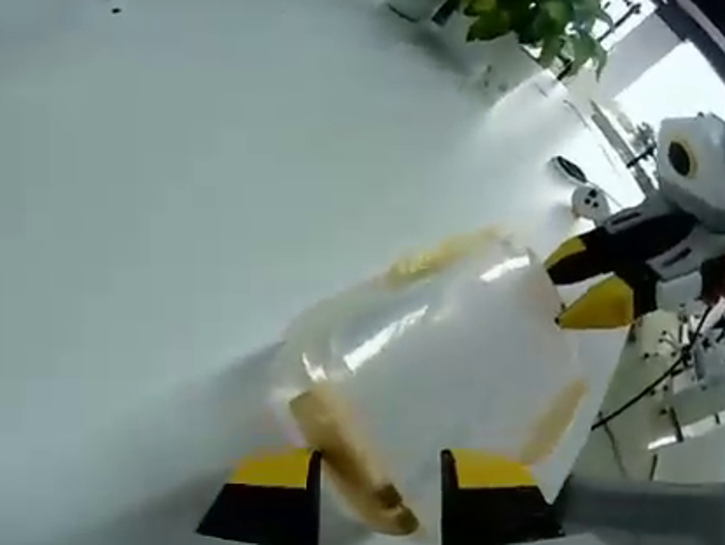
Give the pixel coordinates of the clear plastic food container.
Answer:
[435,363]

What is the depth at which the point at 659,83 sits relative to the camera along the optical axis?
3470mm

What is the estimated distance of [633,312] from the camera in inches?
6.71

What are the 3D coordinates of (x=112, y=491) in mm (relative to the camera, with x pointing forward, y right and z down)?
(115, -113, 95)

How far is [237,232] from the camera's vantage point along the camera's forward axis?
0.700ft

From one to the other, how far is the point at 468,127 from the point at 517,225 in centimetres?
16.1

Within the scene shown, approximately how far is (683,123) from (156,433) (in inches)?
13.45

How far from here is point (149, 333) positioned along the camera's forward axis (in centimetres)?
16.0

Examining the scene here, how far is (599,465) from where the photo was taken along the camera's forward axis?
161.7 cm

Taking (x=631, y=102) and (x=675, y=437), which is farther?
(x=631, y=102)

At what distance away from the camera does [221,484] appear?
143 millimetres

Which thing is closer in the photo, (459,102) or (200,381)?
(200,381)

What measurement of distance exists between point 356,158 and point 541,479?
309mm

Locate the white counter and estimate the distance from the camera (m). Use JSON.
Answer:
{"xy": [76, 179], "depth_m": 0.169}

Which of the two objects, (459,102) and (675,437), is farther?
(675,437)

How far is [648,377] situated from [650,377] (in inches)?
1.65

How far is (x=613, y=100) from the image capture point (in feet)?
13.28

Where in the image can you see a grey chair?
(671,530)

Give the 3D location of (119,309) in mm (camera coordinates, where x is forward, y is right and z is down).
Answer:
(157, -122, 18)

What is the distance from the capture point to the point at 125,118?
0.20 m
